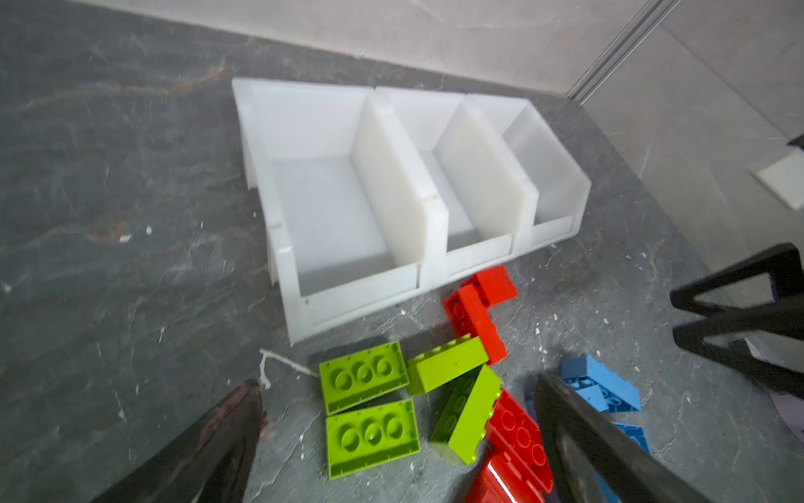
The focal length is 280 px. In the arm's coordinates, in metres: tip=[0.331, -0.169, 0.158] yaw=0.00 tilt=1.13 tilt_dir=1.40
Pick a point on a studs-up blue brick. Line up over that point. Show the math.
Studs-up blue brick: at (584, 372)
Spot straight below the gripper: (337, 431)
Error right in the image ≈ 0.226 m
Error up in the image ≈ 0.044 m
Image right, in the arm's axes = (cos(yaw), sin(yaw)) = (cos(0.00), sin(0.00)) = (1.000, 0.000)
Image up, in the arm's axes = (-sin(yaw), cos(yaw)) = (0.000, 1.000)
Move = error right * image right + error up * image up = 0.226 * (1.000, 0.000) + 0.044 * (0.000, 1.000) = (0.226, 0.044) m
Target = tip + move = (0.331, -0.169) + (0.226, 0.044) = (0.557, -0.125) m
Length of the move = sqrt(0.226^2 + 0.044^2) = 0.230 m
Lined up already (within 0.02 m)? 0.230 >= 0.02, so no
